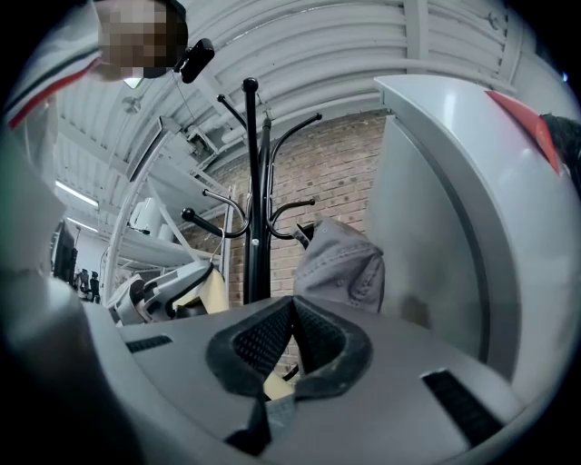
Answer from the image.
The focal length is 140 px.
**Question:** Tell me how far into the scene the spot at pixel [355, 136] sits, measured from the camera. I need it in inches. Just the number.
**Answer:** 34.3

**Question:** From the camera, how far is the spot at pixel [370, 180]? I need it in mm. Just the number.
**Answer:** 727

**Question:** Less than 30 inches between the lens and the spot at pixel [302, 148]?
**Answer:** no

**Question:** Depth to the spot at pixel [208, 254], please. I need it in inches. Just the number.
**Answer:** 28.7

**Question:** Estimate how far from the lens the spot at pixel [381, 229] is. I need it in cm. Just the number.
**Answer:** 34.9

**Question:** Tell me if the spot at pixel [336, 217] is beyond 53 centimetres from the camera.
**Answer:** yes

